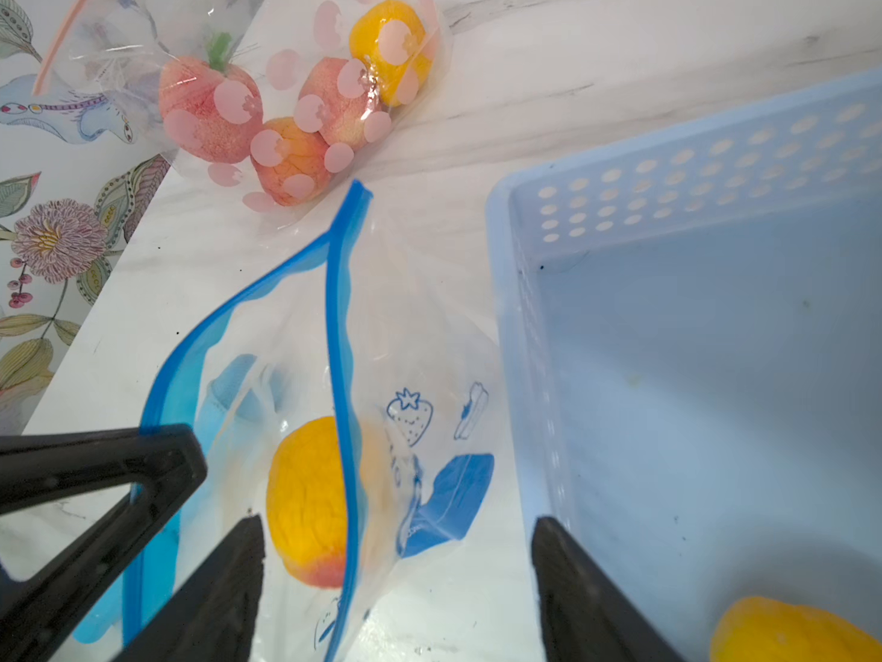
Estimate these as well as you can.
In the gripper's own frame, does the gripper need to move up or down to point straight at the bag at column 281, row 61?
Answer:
Up.
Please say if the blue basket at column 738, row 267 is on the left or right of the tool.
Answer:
Right.
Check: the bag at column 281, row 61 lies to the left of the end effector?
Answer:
Yes.
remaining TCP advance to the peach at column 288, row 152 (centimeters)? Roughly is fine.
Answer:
Approximately 24 centimeters.
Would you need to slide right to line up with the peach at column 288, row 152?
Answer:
No.
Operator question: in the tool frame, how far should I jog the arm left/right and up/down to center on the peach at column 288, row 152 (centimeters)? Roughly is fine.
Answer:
8 centimeters to the left, 6 centimeters up.
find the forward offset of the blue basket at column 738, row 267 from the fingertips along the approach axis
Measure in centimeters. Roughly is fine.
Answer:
Approximately 14 centimeters.
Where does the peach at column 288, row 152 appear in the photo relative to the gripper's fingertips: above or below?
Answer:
Above.
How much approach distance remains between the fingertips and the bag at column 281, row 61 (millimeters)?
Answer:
Approximately 236 millimeters.
